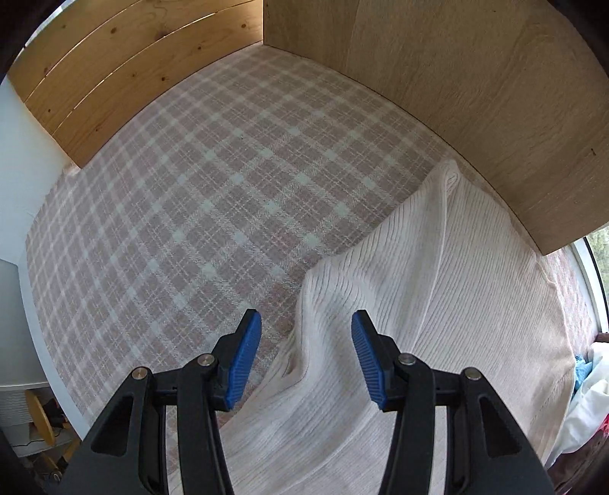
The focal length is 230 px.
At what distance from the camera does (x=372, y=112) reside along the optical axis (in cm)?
18.2

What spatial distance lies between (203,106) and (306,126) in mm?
112

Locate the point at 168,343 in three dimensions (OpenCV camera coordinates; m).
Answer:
(-0.094, 0.061, 0.133)

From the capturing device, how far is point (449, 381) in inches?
2.55

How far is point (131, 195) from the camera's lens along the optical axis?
15.9 cm

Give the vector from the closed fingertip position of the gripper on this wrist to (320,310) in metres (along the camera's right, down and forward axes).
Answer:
(0.008, -0.003, 0.009)

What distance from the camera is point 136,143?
0.174 metres

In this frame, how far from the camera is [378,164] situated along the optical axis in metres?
0.167

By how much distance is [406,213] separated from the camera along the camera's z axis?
15.7cm

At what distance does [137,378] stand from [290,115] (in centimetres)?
21.1

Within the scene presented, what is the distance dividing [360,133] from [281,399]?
0.682 feet

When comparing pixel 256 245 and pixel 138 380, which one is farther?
pixel 256 245

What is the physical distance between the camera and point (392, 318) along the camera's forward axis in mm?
139

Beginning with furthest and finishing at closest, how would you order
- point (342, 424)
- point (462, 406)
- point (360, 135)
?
point (360, 135) > point (342, 424) > point (462, 406)

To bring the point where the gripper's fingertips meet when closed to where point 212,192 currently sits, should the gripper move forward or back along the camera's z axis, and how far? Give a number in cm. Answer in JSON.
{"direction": "forward", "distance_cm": 3.0}

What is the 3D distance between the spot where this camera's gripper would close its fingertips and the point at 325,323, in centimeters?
1.5

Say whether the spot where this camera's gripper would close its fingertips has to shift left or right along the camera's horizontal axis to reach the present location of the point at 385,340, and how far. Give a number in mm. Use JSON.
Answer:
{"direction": "right", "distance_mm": 33}

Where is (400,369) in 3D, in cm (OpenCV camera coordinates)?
(3.4, 4.2, 7.2)

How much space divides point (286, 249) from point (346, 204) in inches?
2.05

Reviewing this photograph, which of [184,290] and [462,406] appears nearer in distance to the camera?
[462,406]

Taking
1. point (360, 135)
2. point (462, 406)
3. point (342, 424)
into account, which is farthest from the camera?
point (360, 135)

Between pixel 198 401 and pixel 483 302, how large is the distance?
192 mm

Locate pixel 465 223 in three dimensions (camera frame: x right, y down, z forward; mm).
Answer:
(132, -25, 158)

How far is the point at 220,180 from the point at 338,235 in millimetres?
97

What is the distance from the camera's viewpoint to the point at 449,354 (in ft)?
0.427

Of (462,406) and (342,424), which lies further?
(342,424)

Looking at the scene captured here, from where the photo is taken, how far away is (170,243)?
0.490 ft
